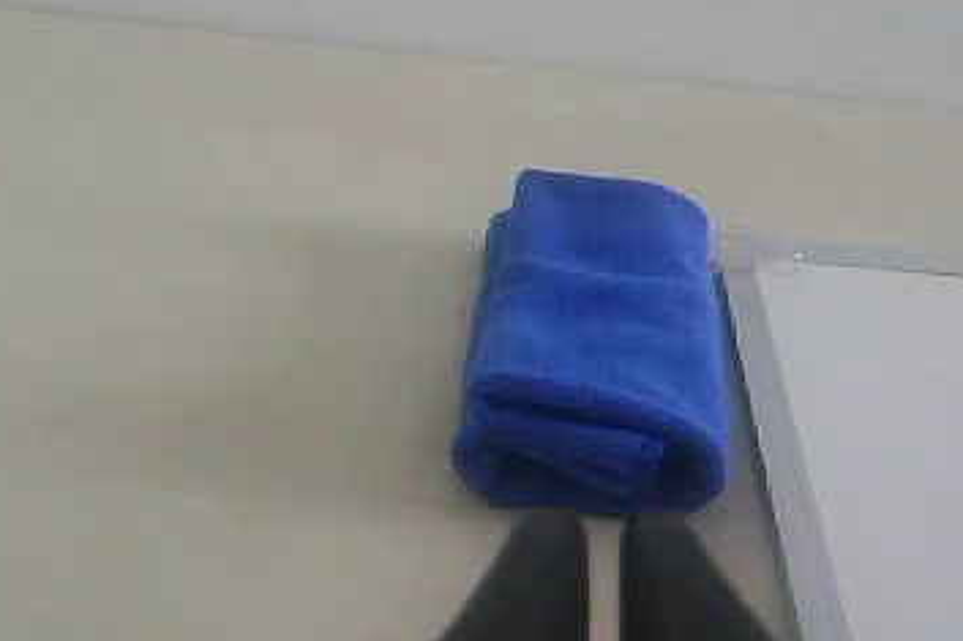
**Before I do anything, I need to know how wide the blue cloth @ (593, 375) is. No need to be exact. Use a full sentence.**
The width across the blue cloth @ (593, 375) works out to 8 cm.

